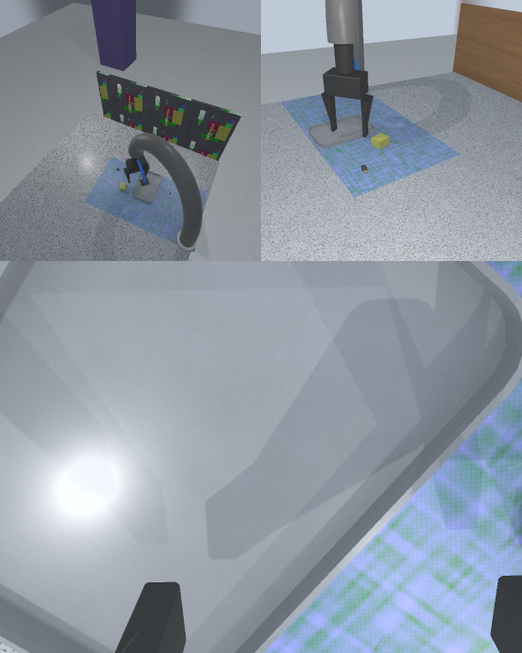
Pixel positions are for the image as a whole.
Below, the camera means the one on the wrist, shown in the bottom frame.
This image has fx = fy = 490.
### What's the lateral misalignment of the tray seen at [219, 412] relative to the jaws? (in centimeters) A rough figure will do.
3 centimeters left.

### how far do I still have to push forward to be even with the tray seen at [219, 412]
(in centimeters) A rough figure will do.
Approx. 3 centimeters.

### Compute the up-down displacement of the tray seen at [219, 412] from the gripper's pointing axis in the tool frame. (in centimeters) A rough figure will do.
5 centimeters up.

